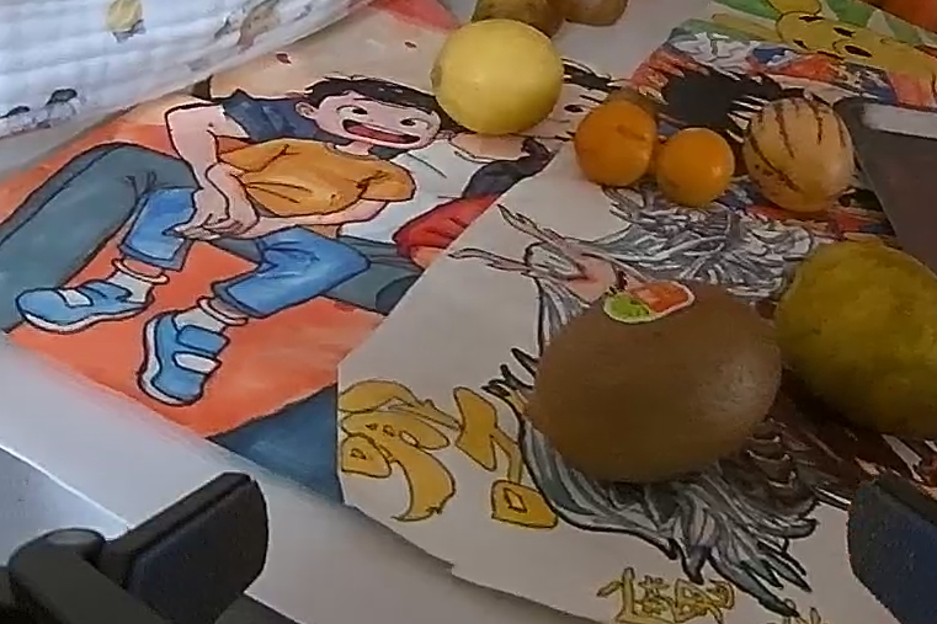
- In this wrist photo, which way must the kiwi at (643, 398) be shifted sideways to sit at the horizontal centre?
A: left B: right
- A: left
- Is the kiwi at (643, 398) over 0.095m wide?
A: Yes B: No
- B: No
